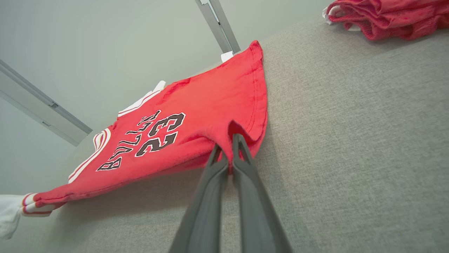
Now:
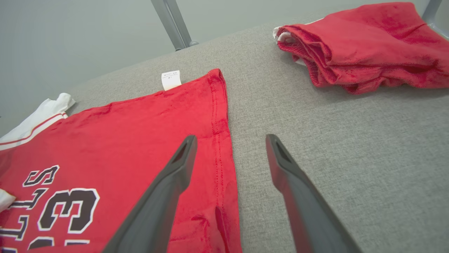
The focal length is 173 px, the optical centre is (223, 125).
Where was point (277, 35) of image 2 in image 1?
[326, 13]
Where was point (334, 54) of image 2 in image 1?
[383, 2]
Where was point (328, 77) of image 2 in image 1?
[381, 25]
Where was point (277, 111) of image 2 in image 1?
[337, 65]
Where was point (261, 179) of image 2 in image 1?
[330, 112]
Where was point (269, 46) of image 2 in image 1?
[320, 26]
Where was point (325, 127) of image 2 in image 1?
[387, 67]
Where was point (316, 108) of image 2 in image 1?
[375, 56]
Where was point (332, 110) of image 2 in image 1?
[392, 54]
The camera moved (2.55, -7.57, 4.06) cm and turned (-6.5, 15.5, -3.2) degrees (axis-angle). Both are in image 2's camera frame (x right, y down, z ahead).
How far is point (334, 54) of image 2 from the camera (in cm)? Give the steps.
Match in image 1: (383, 2)
Lens distortion: too large to triangulate
Depth ≈ 14.4 cm
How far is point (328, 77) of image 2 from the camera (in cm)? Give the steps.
Match in image 1: (381, 25)
Lens distortion: too large to triangulate
Depth ≈ 16.0 cm
